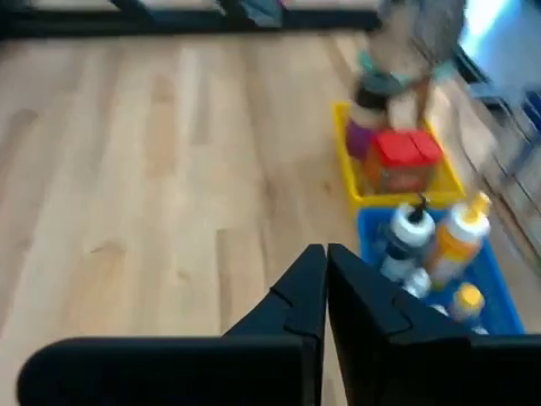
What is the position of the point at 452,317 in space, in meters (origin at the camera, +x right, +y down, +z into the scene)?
(0.148, 0.093, 0.287)

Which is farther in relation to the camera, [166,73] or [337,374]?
[166,73]

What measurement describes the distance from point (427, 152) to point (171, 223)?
264 mm

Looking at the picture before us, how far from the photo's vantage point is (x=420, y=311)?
6.3cm

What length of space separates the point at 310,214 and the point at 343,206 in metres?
0.039

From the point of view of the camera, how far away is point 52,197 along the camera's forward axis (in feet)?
1.334

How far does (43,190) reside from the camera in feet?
1.357

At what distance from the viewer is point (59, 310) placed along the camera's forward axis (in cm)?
32.7

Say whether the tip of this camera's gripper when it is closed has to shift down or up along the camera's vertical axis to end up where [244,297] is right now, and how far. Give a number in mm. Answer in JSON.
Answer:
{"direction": "down", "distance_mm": 67}

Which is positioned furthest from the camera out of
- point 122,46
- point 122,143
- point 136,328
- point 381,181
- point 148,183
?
point 122,46

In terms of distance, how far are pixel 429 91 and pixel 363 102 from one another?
0.256ft

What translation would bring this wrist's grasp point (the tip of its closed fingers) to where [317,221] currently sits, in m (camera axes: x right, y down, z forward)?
(0.032, 0.001, 0.282)

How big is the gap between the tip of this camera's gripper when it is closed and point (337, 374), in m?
0.223

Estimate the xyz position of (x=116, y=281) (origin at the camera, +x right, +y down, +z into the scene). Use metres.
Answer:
(-0.140, 0.072, 0.345)

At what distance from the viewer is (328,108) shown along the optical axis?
1.690ft

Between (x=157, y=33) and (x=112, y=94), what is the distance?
17.7 cm

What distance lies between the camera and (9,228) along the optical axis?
0.381 metres

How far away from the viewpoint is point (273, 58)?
1.966ft

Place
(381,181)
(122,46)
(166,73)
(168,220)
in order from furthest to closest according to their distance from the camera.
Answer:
(122,46)
(166,73)
(168,220)
(381,181)

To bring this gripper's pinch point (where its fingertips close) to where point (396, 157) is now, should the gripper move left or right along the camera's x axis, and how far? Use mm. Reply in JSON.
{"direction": "right", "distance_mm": 98}

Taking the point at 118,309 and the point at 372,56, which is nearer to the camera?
the point at 118,309

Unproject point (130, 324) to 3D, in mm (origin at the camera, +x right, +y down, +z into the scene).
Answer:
(-119, 103, 320)

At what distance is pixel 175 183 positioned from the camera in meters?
0.422

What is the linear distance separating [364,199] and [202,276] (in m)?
0.167

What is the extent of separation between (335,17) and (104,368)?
729 mm

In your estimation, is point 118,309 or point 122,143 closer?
point 118,309

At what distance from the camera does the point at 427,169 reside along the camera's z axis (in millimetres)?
342
